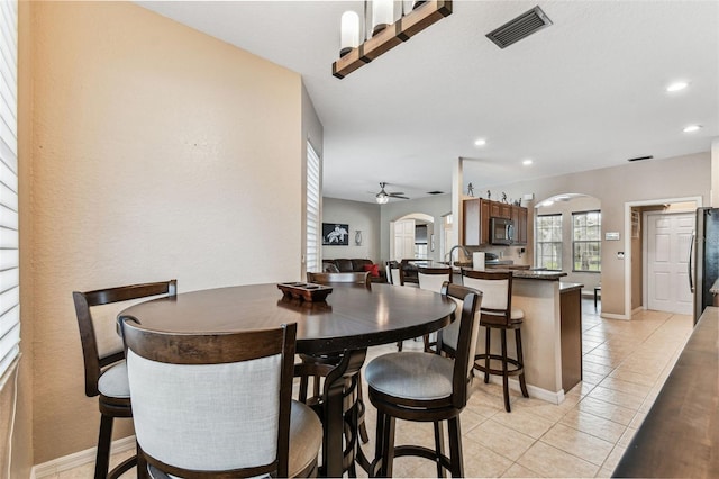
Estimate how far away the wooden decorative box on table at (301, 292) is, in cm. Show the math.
Edges: (277, 287), (332, 291)
Physical span ~ 25.2 cm
Apparent span = sqrt((332 - 277)**2 + (291 - 287)**2) = 55 px
Focal length ~ 320 px
Distance = focal length * physical span / apparent span = 320 * 25.2 / 55 = 146.6 cm
